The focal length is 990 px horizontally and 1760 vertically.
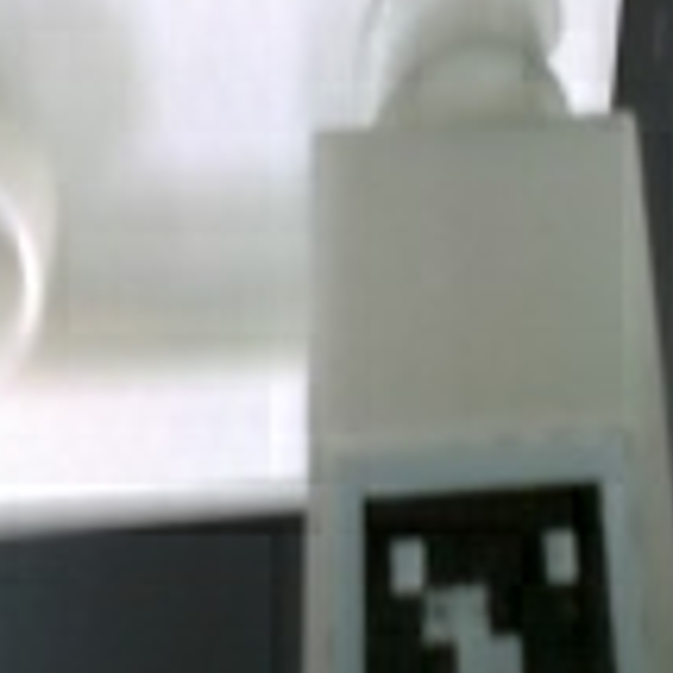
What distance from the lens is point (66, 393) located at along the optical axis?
269 millimetres

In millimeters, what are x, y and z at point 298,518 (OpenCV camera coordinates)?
(-12, 33, 322)

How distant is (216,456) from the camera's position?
276 mm

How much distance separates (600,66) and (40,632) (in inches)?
8.07

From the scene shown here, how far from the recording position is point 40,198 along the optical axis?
0.880 ft

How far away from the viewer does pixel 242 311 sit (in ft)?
0.936

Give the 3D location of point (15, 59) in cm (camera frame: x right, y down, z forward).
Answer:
(-8.2, -4.0, 26.7)

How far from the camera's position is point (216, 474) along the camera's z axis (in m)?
0.277

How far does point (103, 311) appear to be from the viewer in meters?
0.286

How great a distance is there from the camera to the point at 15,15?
0.866ft

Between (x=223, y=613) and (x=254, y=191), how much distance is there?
0.092 metres

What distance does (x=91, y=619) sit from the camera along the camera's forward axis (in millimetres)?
331

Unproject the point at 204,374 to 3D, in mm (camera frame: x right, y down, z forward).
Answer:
(-35, 6, 270)

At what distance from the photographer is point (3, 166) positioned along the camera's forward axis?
0.855 feet
